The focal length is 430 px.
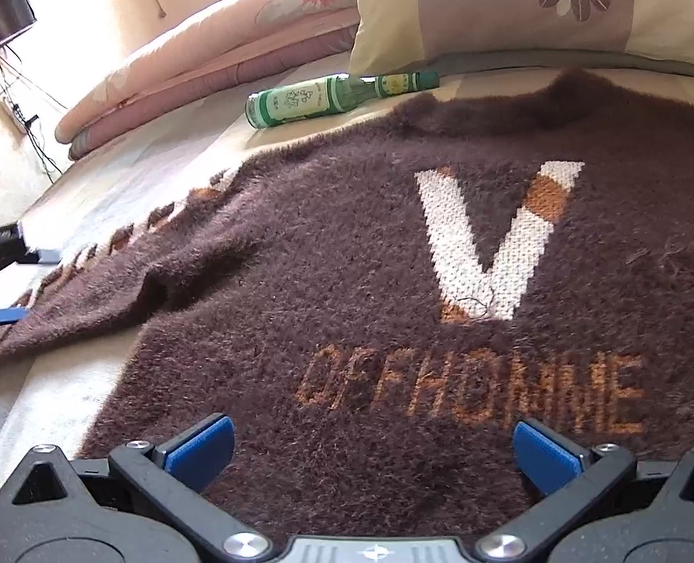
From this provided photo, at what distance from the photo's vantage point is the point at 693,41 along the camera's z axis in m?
0.28

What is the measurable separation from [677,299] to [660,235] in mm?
40

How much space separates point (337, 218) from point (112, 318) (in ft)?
0.62

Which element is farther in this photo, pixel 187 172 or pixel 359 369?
pixel 187 172

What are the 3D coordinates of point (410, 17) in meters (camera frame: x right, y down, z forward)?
(0.066, -0.302, 0.428)

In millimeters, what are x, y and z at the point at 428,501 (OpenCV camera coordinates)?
(28, 76, 136)

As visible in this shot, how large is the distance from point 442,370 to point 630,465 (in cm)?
10.6

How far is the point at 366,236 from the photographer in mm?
260

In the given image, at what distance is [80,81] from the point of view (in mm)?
1735

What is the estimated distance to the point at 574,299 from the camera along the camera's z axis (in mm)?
171

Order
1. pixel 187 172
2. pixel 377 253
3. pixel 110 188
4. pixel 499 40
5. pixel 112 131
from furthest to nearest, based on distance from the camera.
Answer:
1. pixel 112 131
2. pixel 110 188
3. pixel 187 172
4. pixel 499 40
5. pixel 377 253

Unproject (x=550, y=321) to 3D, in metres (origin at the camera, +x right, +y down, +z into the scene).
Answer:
(0.086, 0.016, 0.170)

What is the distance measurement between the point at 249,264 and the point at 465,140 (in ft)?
0.58

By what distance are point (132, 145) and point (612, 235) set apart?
3.026 feet

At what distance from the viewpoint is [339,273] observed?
0.24 m

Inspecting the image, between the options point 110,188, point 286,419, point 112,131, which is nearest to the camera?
point 286,419

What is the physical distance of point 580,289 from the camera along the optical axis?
0.17m

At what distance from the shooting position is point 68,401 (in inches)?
10.78

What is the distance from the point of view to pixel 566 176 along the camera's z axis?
0.23 m

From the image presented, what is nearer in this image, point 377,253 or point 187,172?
point 377,253

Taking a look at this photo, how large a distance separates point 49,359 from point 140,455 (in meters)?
0.34

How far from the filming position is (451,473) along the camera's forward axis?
0.14 metres

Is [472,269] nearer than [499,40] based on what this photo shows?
Yes
